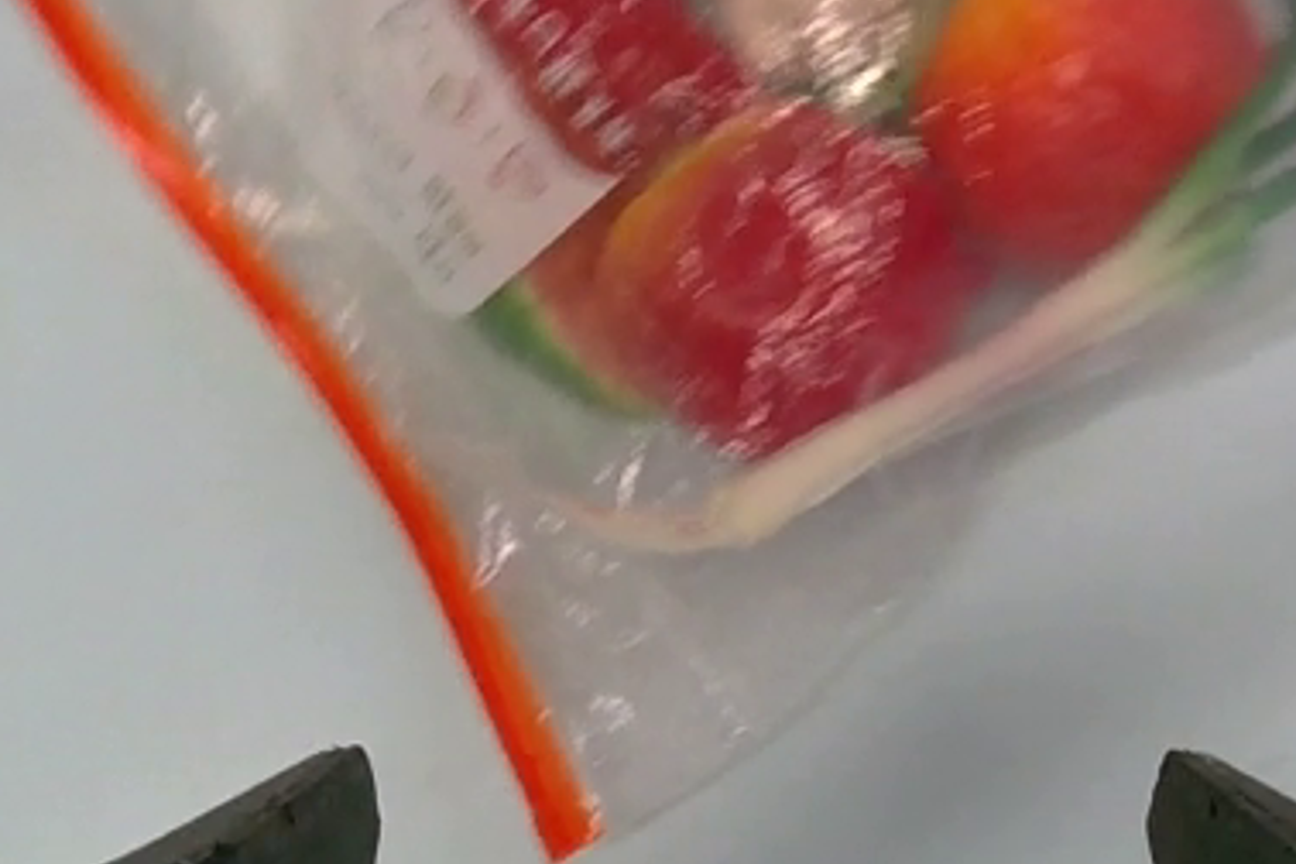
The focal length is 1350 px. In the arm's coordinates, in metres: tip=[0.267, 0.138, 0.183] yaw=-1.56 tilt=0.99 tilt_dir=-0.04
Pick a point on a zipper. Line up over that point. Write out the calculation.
Zipper: at (306, 348)
Going straight down, the gripper lands at: (722, 771)
Offset right in the image ≈ -0.102 m
Offset up in the image ≈ 0.103 m
Image right, in the arm's axes = (cos(yaw), sin(yaw)) = (cos(-1.56), sin(-1.56)) = (0.011, -1.000)
Image up, in the arm's axes = (-sin(yaw), cos(yaw)) = (1.000, 0.011)
Move = offset right · image right + offset up · image up = -0.102 · (0.011, -1.000) + 0.103 · (1.000, 0.011) = (0.102, 0.103) m
Goal = tip + move = (0.267, 0.138) + (0.102, 0.103) = (0.369, 0.241) m
Distance to move = √(0.102² + 0.103²) = 0.145 m
Lined up before the move (within 0.02 m)? 0.145 ≥ 0.02, so no
